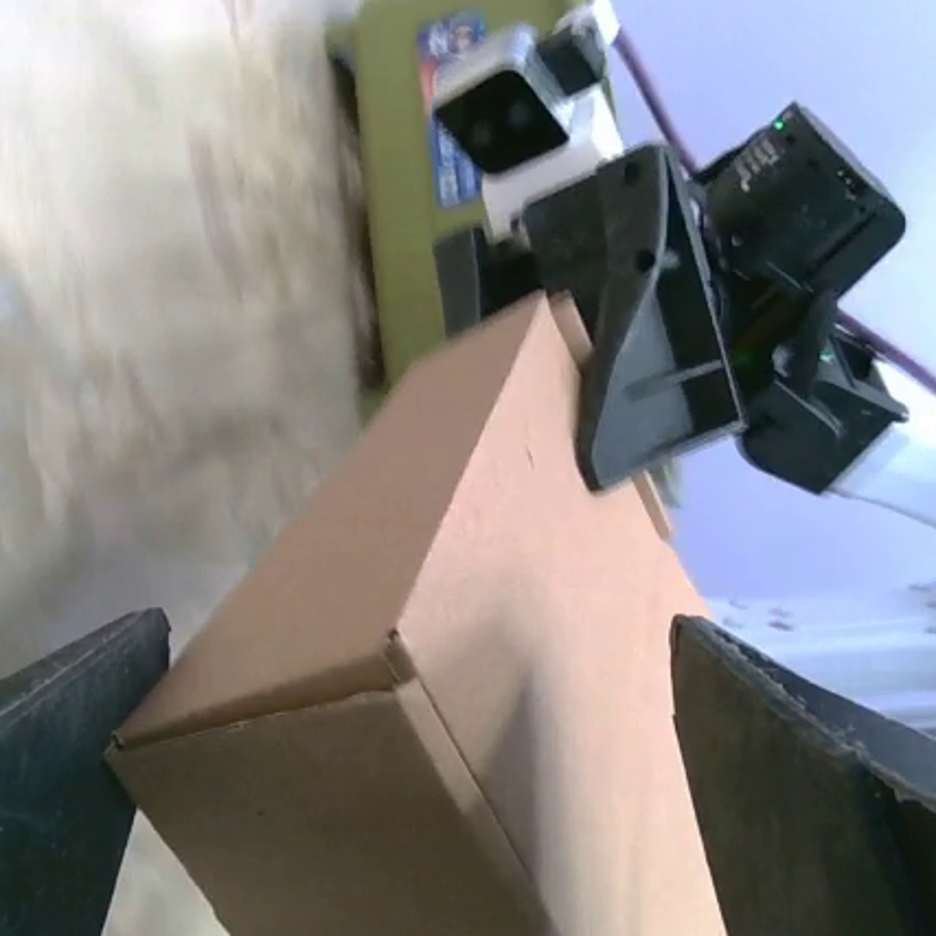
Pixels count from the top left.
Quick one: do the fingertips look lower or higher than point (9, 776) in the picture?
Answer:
Higher.
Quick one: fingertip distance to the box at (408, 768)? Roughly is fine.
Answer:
4 cm.
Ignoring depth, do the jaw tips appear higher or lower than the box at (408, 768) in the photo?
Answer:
Higher.
